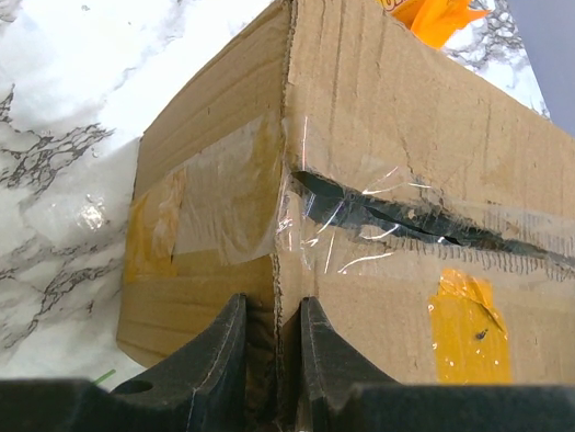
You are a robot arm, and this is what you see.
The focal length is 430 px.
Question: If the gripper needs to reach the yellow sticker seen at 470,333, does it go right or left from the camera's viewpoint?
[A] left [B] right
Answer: B

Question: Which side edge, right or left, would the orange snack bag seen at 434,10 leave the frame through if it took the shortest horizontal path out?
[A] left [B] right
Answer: B

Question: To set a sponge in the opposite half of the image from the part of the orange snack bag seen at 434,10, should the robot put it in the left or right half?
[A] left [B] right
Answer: A

